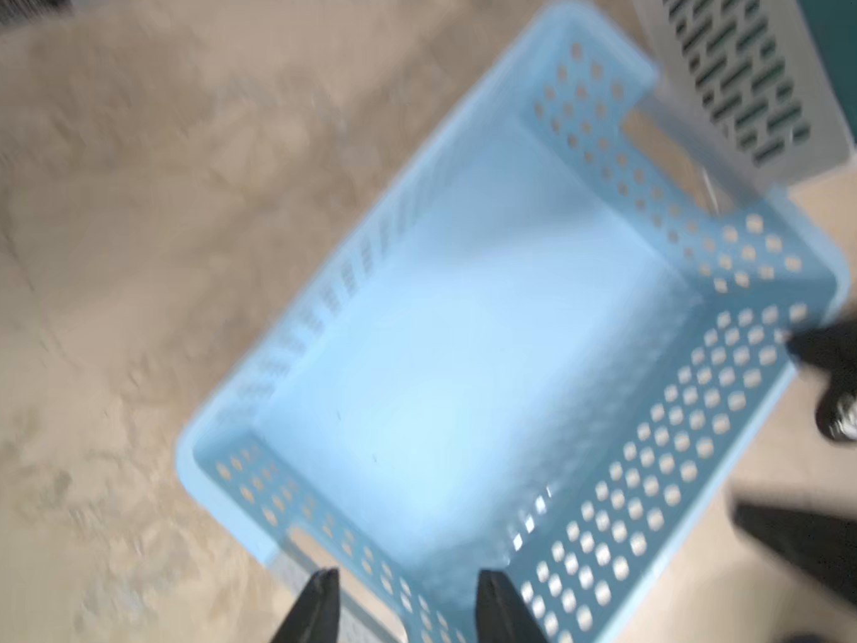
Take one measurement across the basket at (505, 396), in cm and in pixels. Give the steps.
True size ~ 21.2 cm
Edges: (355, 229), (696, 519)
Size in pixels = sqrt((696 - 355)**2 + (519 - 229)**2) = 448 px
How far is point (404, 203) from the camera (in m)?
0.222
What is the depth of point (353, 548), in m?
0.244
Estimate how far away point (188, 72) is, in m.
0.273
